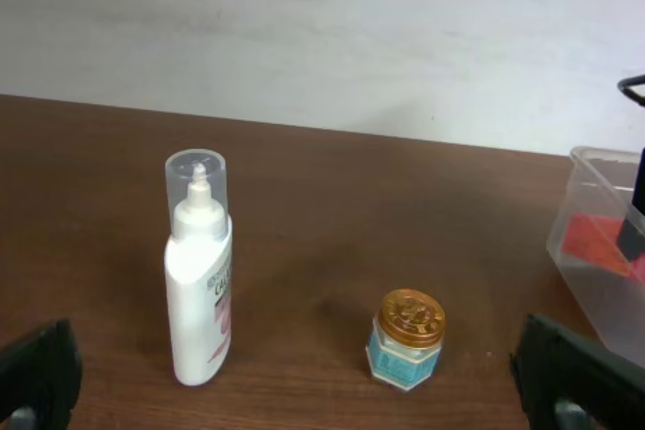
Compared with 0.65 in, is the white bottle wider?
Yes.
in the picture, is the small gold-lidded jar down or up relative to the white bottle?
Down.
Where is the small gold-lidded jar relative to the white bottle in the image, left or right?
Right.
